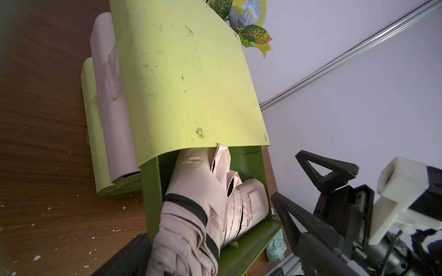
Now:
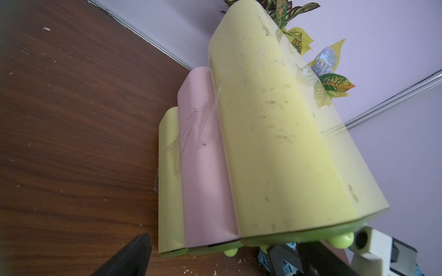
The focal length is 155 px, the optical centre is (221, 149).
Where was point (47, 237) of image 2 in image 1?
out of view
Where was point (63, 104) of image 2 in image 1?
out of view
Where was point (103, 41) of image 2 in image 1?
out of view
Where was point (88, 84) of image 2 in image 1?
out of view
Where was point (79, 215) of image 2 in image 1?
out of view
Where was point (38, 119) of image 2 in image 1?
out of view
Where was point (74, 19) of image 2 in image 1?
out of view
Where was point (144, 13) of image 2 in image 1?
out of view
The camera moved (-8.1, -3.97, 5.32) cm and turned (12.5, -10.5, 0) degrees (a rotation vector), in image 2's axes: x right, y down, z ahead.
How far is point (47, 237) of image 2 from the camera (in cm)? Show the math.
Same point in image 1: out of view, so can't triangulate
Estimated depth ≈ 15.6 cm
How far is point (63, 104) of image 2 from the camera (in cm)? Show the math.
Same point in image 1: out of view, so can't triangulate
Estimated depth ≈ 21.7 cm
